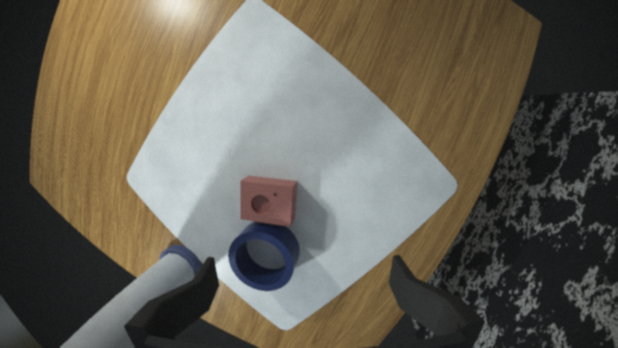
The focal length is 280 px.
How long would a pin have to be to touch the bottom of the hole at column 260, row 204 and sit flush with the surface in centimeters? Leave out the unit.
0.9
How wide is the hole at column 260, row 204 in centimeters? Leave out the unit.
2.9
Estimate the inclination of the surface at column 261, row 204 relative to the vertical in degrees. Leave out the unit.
89
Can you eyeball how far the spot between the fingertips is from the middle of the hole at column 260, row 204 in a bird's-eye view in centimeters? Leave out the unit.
10.0
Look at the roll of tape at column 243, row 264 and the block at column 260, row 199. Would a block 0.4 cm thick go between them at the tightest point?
Yes.
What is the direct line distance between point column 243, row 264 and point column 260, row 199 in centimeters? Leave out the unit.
11.0
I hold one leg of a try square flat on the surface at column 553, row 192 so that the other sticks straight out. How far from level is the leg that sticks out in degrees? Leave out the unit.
0
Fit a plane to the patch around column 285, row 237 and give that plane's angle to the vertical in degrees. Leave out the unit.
0
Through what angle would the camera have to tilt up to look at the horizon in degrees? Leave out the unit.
75
